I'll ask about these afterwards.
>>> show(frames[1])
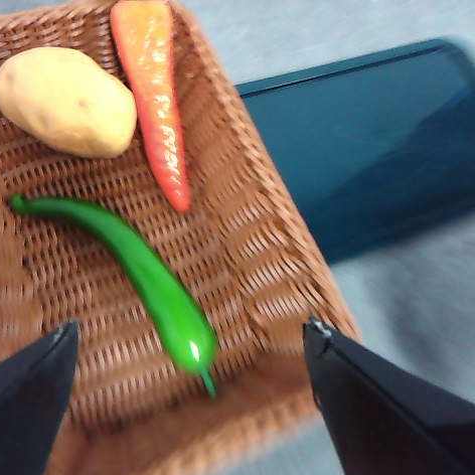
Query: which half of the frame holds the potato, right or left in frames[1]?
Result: Left
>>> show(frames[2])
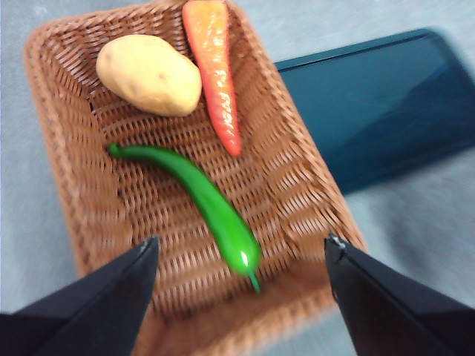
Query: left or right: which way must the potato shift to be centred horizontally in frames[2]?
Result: Right
